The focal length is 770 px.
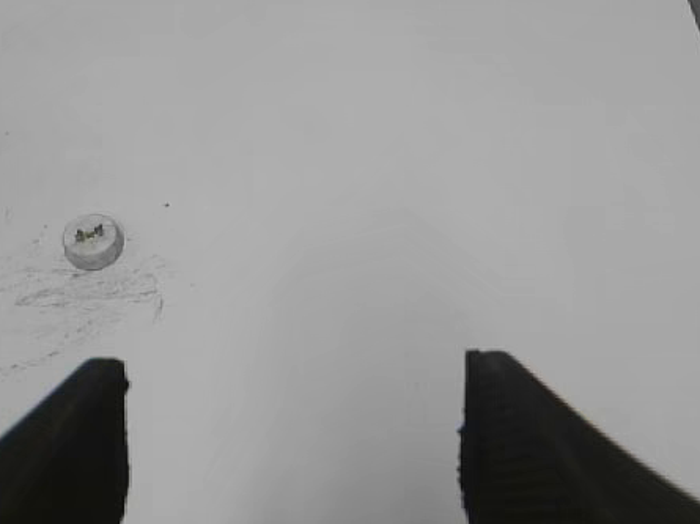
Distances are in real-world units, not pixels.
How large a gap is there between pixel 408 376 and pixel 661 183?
21.1cm

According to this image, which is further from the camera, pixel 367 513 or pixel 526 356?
pixel 526 356

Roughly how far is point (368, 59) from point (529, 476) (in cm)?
45.7

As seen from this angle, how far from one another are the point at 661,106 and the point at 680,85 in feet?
0.088

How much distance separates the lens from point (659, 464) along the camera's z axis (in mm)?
378

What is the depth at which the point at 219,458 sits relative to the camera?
357 millimetres

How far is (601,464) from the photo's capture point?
0.088m

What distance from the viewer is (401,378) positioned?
389 millimetres

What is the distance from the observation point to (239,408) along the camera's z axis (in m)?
0.371

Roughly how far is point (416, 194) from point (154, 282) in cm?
16.0

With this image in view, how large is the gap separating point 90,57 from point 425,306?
0.275 m

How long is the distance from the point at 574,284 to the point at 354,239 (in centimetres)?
12.3

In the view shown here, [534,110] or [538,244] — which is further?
[534,110]

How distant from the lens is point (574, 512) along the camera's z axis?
3.16 inches

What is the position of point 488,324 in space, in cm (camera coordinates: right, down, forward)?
(7.3, 3.3, 41.1)

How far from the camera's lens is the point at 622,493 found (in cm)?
8.2

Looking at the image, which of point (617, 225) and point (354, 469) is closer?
point (354, 469)

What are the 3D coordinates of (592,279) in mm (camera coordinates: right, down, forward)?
(133, 9, 435)

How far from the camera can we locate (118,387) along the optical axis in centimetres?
10.9

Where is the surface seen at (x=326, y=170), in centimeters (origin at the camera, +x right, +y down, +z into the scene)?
(-1.4, -5.5, 46.1)

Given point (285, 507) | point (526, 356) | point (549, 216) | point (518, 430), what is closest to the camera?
point (518, 430)

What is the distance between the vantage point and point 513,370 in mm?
111

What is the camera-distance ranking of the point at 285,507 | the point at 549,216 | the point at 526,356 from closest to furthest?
the point at 285,507, the point at 526,356, the point at 549,216
